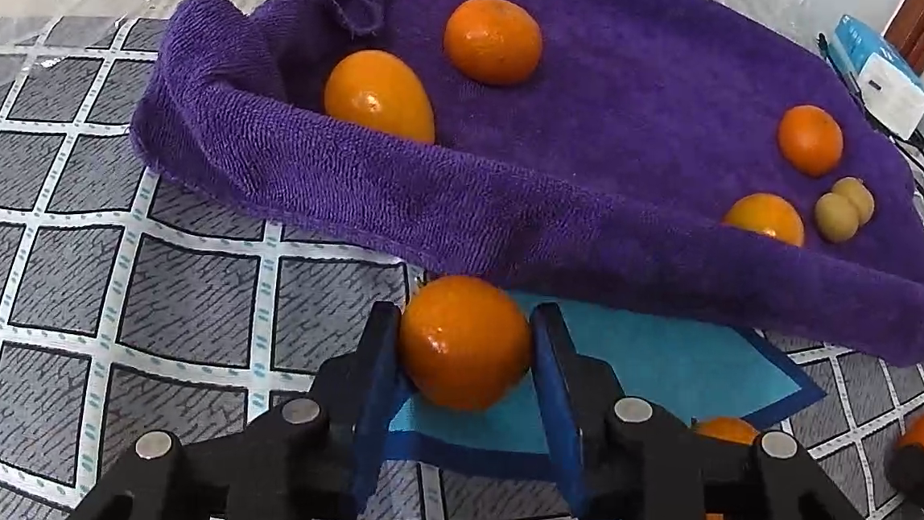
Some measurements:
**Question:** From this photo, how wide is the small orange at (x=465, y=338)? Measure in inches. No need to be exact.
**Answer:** about 1 in

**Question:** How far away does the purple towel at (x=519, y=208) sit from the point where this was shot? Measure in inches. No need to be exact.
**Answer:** about 5 in

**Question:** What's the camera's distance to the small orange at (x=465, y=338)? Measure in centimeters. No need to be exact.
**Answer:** about 10 cm

